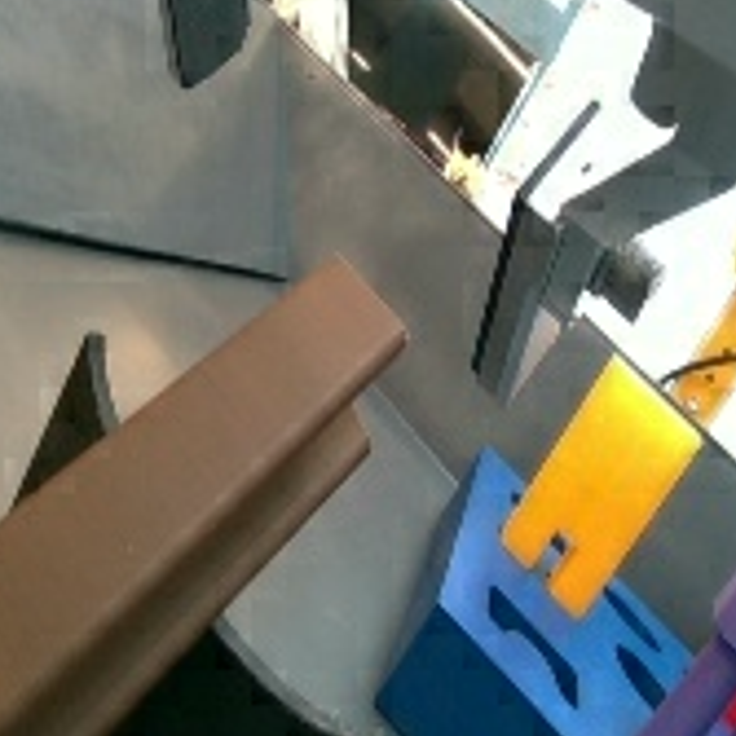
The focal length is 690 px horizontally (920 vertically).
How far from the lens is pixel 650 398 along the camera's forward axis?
0.375 meters

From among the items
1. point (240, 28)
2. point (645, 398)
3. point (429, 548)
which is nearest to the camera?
point (240, 28)

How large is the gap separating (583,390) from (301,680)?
35.7cm

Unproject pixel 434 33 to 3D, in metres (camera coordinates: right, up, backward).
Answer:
(0.184, 0.705, -1.909)

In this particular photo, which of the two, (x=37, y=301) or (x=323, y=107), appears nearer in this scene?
(x=37, y=301)

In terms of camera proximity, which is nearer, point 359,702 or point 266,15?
point 359,702

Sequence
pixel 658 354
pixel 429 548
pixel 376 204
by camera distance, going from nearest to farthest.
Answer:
pixel 429 548, pixel 376 204, pixel 658 354

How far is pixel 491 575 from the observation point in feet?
1.184

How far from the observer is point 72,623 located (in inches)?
5.03

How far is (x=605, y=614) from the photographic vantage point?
0.440 metres

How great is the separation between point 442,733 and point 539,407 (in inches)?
12.13

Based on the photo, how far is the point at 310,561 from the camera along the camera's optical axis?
359mm

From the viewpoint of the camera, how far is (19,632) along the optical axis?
124 mm

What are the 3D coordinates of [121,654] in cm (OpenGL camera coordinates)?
(-6.0, -5.2, -16.4)

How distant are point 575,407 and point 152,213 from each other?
1.154 ft

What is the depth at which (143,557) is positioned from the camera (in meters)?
0.137

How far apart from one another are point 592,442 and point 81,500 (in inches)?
12.00

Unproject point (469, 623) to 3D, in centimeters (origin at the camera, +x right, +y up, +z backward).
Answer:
(4.3, -8.3, -30.6)

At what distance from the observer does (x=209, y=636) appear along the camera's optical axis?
7.21 inches

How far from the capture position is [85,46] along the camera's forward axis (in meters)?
0.426

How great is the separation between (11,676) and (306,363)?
0.271 ft

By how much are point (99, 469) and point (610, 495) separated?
1.006 feet

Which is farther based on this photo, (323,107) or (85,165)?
(323,107)
